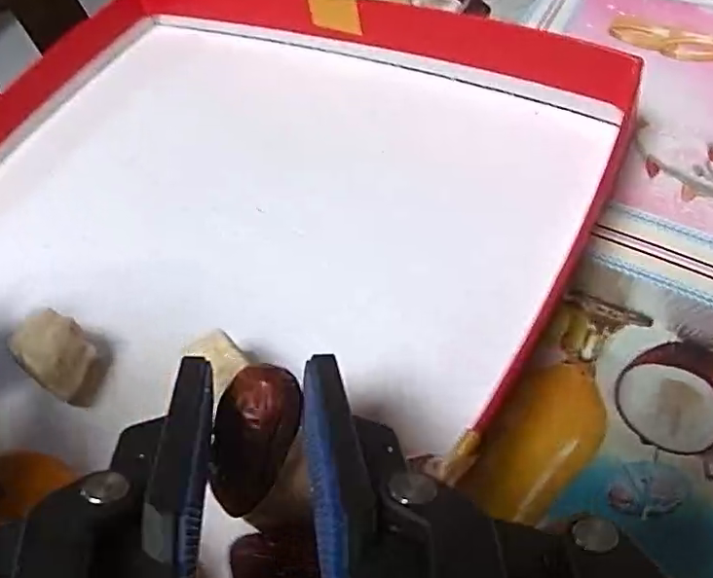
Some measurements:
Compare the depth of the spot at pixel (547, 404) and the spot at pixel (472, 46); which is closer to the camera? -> The spot at pixel (547, 404).
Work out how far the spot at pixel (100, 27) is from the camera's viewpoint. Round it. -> 0.27 m.
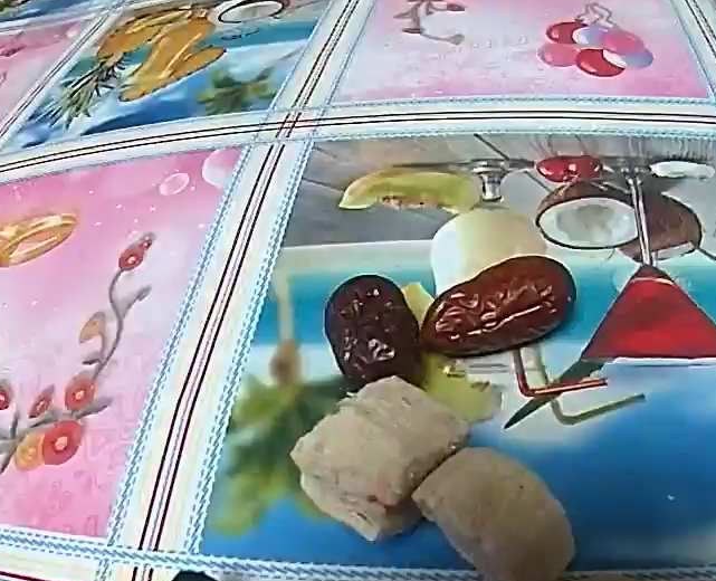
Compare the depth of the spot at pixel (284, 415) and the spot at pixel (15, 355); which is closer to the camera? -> The spot at pixel (284, 415).
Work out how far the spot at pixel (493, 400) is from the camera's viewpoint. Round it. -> 0.13 m.
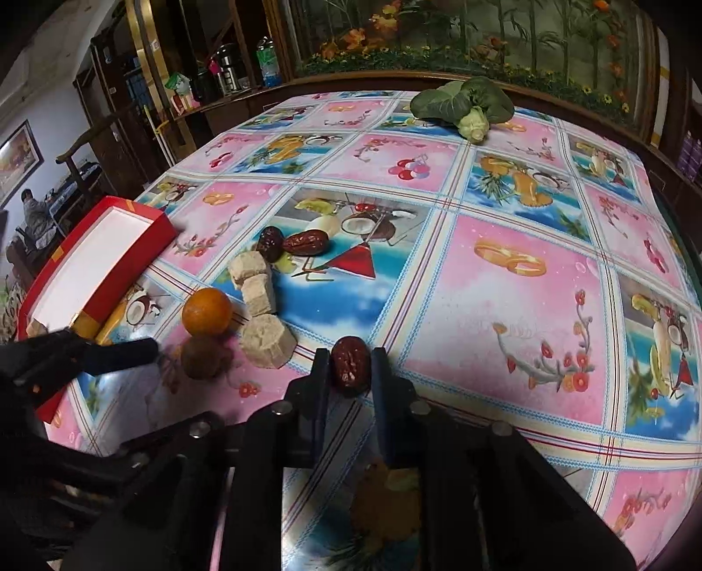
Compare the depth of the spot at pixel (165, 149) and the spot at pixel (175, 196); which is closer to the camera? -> The spot at pixel (175, 196).
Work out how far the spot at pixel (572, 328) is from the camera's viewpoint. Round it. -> 0.12 m.
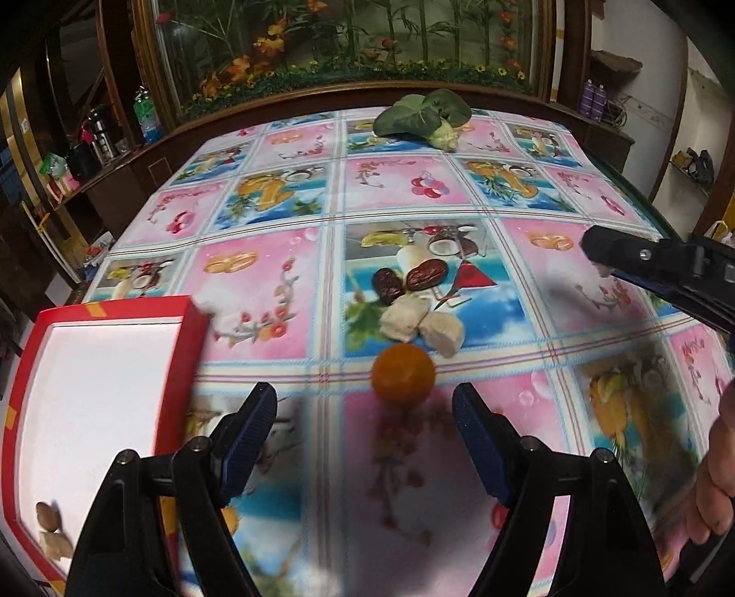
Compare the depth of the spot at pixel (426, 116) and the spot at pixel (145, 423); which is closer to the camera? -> The spot at pixel (145, 423).
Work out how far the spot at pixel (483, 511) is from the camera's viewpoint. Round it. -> 0.10 m.
